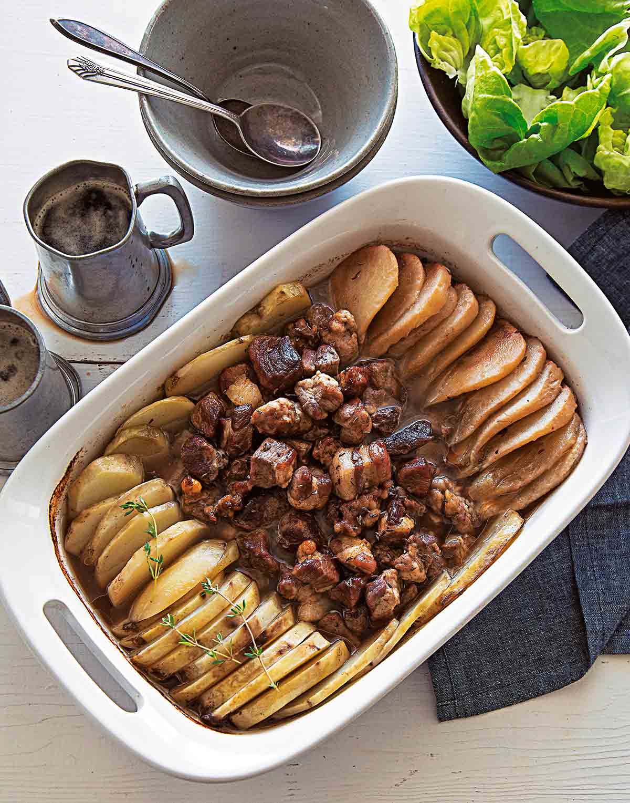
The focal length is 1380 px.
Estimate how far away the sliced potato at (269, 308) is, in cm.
90.6
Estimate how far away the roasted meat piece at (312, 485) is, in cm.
88.4
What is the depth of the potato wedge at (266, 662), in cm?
85.4
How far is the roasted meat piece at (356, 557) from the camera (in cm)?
87.9
